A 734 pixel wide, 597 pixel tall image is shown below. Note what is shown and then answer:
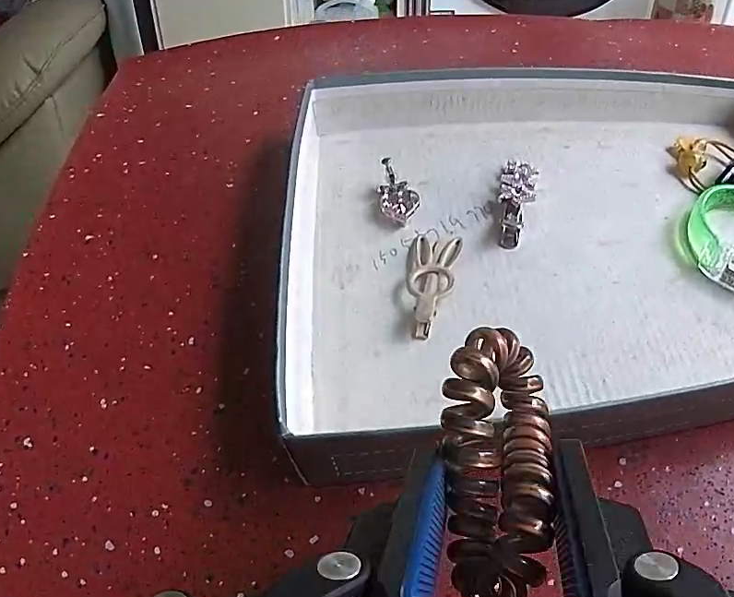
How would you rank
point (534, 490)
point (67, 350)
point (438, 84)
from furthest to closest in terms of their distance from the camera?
point (438, 84) > point (67, 350) > point (534, 490)

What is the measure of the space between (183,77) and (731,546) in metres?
0.444

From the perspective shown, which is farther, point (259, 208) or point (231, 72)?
point (231, 72)

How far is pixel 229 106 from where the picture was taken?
35.8 cm

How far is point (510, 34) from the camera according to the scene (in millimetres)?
409

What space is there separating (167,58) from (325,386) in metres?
0.354

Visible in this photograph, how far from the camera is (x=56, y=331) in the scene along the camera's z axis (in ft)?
0.802

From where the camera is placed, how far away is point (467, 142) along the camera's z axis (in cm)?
29.7

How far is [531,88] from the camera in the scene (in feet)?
0.975

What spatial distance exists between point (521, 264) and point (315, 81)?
15.3 centimetres

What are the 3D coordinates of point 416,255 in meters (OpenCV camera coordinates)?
(0.021, -0.018, 0.240)

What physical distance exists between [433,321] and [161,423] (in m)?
0.114

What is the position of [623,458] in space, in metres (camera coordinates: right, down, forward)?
(0.087, 0.056, 0.176)

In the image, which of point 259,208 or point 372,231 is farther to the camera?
point 259,208

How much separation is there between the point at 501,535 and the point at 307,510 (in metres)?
0.095

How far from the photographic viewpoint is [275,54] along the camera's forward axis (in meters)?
0.407

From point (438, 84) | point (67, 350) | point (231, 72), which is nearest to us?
point (67, 350)

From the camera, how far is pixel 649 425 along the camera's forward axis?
16.8 centimetres

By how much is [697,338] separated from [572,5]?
1257 millimetres

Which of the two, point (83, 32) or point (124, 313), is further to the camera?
point (83, 32)

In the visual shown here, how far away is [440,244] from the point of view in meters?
0.246

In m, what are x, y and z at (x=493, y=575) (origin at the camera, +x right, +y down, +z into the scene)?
(0.022, 0.053, 0.097)

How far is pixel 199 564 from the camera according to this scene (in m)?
0.170
